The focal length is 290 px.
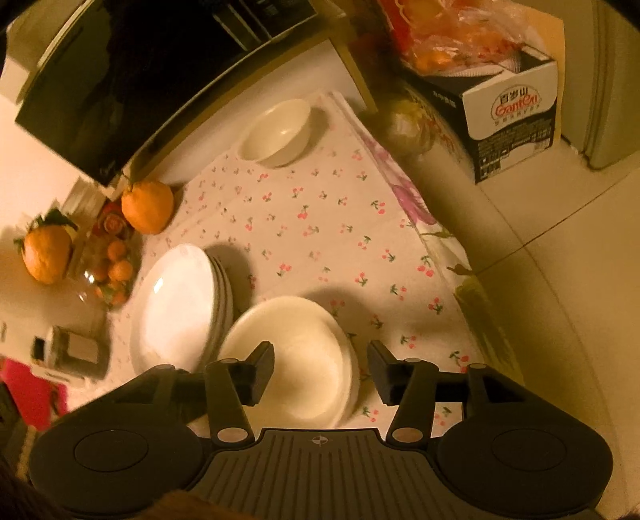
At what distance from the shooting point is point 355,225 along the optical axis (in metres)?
0.273

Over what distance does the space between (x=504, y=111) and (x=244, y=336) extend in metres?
0.543

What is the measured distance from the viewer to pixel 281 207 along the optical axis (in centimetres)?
33.6

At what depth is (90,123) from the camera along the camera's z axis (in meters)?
0.303

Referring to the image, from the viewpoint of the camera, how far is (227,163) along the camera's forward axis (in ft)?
1.447

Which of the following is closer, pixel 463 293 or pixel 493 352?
pixel 493 352

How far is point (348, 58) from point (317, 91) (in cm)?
8.6

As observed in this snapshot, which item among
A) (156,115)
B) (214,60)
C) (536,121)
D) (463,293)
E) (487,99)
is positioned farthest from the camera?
(536,121)

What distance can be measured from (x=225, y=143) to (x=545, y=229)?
61.7cm

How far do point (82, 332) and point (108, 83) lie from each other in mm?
421

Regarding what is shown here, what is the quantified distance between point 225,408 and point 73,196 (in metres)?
0.547

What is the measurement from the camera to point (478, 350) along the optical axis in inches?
7.22

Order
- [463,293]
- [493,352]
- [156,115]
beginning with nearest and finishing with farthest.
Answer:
[493,352] → [463,293] → [156,115]

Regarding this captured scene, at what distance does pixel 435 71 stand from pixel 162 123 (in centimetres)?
46.5

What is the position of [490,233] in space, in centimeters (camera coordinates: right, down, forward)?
(32.7, -8.1, 50.9)

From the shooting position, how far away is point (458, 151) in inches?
21.19

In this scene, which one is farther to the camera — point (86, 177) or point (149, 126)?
point (86, 177)

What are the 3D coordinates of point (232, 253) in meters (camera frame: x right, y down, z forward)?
(-0.106, -0.026, 0.345)

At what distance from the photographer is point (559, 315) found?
394 mm

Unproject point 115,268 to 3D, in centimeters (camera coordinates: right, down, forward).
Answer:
(-35.0, -1.2, 42.2)

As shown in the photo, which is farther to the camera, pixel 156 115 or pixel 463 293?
pixel 156 115

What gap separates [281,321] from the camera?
0.198 metres

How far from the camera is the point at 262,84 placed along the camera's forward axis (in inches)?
15.83
